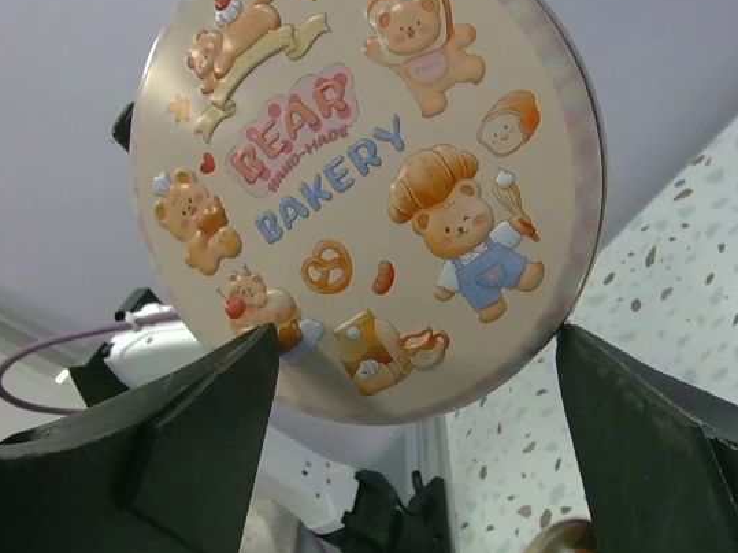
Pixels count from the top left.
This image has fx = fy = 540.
<question>fingertips to the printed lid located at (371, 169), forward component along the gripper's pointing direction only (centimeters)? Round it.</question>
<answer>2 centimeters</answer>
<question>Please check if the fingers are aligned to the printed lid located at (371, 169) within 2 centimeters.
A: Yes B: No</question>
<answer>B</answer>
